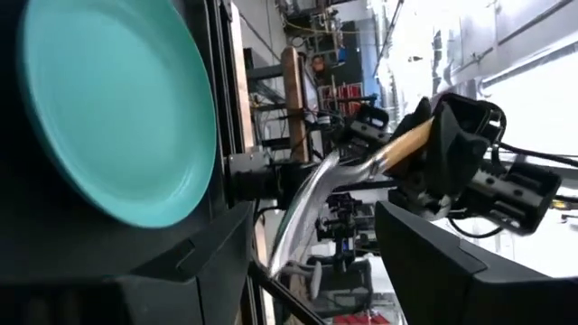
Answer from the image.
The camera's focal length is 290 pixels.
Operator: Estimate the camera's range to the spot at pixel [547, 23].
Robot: 291.6 cm
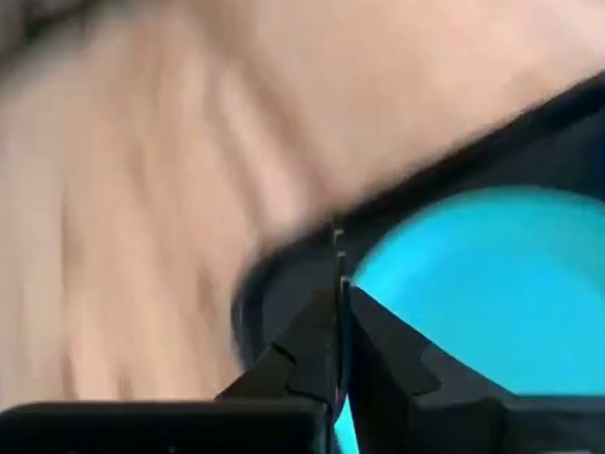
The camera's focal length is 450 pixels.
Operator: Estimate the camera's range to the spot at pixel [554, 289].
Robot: 32.1 cm
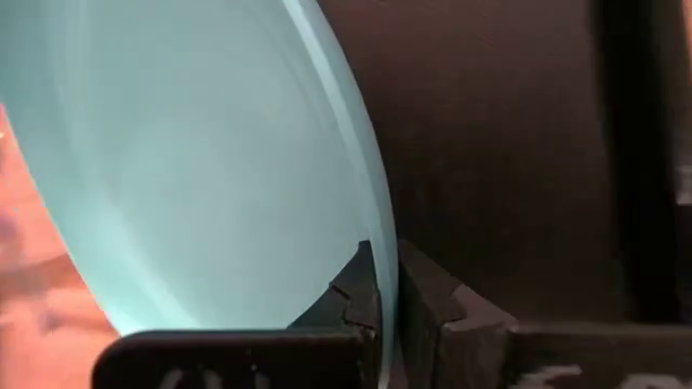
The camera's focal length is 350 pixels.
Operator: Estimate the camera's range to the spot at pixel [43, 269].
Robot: 41.5 cm
